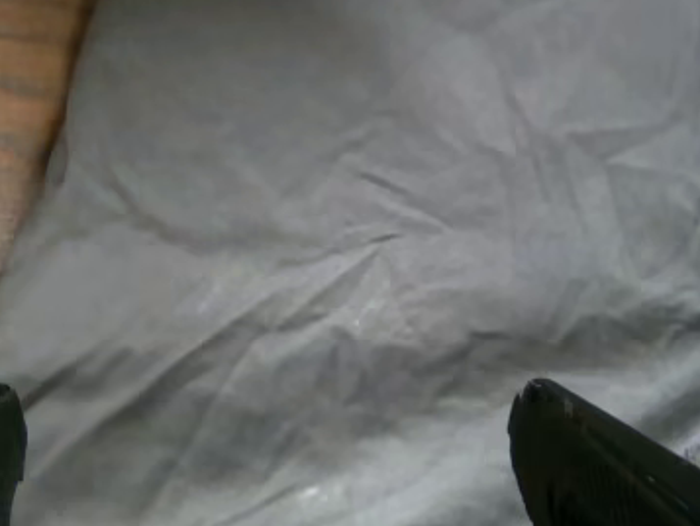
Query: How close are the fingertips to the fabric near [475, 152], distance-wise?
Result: Distance is 17.4 cm.
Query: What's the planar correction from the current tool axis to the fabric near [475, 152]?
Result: Go 7.9 cm to the right and 2.1 cm down.
